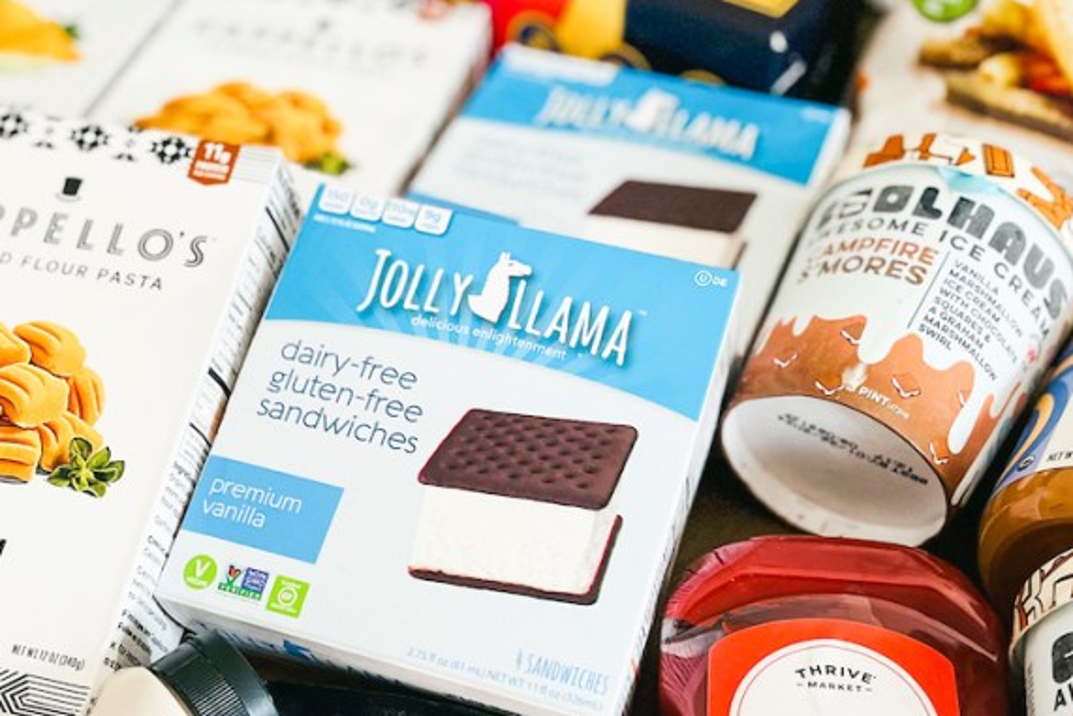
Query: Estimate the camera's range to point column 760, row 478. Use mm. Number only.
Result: 676
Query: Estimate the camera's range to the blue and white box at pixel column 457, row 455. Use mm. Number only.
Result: 611
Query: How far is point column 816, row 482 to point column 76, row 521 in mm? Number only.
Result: 241
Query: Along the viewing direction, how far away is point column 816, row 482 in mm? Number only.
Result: 672
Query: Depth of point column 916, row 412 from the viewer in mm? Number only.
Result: 614
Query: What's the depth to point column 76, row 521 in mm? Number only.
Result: 597
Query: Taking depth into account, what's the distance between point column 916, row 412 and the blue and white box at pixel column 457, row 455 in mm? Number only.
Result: 139
